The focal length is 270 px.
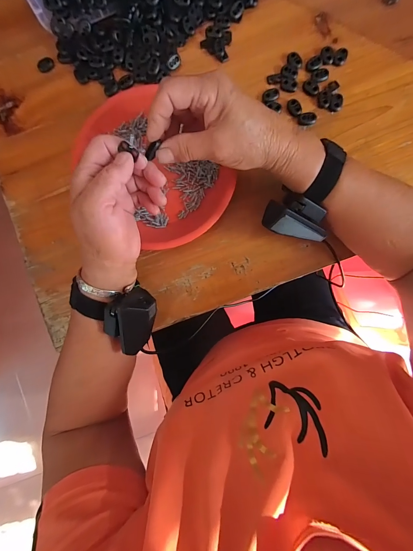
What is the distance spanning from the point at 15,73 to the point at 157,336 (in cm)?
41.8

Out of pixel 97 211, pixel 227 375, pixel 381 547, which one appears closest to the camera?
pixel 381 547

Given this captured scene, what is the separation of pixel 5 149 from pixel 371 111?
47.6cm

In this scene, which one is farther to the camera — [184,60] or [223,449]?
[184,60]

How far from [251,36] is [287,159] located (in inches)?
9.01

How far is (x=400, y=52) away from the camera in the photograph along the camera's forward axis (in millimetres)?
337

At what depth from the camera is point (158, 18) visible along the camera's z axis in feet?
1.074

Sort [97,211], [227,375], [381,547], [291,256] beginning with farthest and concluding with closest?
1. [291,256]
2. [227,375]
3. [97,211]
4. [381,547]

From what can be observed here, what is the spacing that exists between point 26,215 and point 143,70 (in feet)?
0.794

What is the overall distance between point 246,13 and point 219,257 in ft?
1.059

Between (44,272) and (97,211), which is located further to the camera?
(44,272)

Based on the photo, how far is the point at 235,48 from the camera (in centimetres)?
34.6

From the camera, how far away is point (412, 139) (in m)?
0.333

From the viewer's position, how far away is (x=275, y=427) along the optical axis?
8.64 inches

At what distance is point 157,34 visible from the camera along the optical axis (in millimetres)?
339

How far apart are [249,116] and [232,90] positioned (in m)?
0.024

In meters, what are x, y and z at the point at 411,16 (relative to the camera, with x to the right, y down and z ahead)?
(0.258, -0.324, 0.333)

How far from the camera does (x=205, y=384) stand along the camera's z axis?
0.299 meters

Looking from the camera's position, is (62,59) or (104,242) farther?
(62,59)

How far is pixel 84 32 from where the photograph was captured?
33.7 centimetres

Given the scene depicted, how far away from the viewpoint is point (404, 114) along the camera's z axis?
0.334 meters

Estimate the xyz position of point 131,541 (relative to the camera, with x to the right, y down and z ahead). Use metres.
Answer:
(-0.053, 0.190, 0.190)

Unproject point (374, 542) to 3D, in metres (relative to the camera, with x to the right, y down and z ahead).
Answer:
(0.096, 0.152, 0.151)
